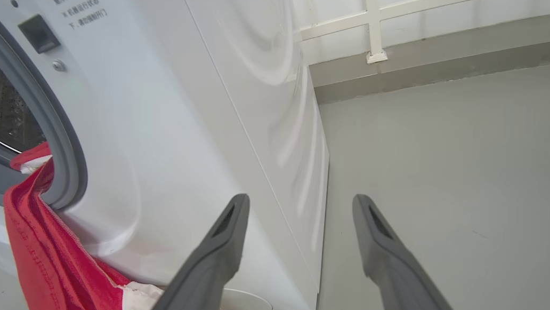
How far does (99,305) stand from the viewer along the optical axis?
0.327m

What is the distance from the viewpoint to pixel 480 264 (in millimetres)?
382

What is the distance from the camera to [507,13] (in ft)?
3.052

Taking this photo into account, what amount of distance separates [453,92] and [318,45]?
1.725ft

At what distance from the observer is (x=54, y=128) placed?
0.823 feet

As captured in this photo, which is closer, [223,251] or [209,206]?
[223,251]

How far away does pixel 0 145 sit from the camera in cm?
41.1

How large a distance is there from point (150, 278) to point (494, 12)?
4.409 ft

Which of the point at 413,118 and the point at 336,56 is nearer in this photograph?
the point at 413,118

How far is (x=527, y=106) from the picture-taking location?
25.29 inches

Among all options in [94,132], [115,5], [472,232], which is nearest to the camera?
[115,5]

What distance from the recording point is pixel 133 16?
16.0cm

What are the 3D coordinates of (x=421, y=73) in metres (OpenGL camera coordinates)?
(0.492, 0.273, -0.877)

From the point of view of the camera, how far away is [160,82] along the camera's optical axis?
18.0cm

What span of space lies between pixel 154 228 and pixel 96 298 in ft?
0.460

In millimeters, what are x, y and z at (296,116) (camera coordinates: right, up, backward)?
(35, 65, -447)

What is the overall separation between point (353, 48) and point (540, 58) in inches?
23.69

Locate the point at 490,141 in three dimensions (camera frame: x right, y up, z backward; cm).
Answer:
(51.3, 3.5, -59.2)

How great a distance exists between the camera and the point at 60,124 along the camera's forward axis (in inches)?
9.83

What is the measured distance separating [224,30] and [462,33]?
111.2 cm

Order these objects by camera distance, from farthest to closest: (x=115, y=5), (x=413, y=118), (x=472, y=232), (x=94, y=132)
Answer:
(x=413, y=118)
(x=472, y=232)
(x=94, y=132)
(x=115, y=5)

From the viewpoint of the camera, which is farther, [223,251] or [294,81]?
[294,81]

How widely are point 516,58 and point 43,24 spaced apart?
1.106 m
